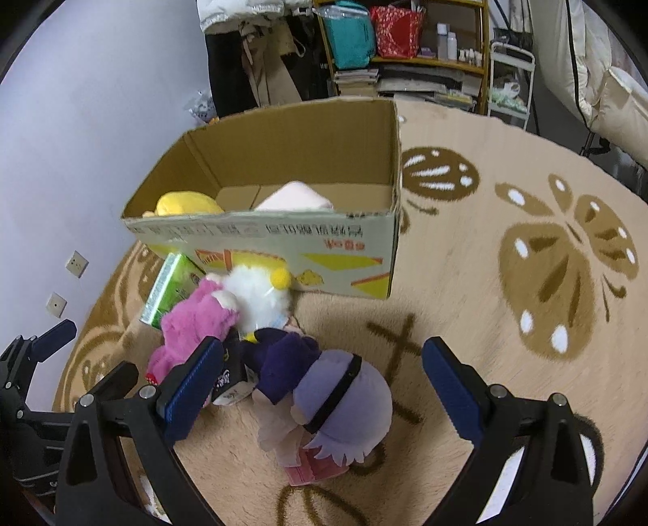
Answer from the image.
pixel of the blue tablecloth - Not in frame
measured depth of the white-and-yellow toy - 185 millimetres
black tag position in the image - (231, 380)
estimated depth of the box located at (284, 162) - 270 millimetres
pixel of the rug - (486, 308)
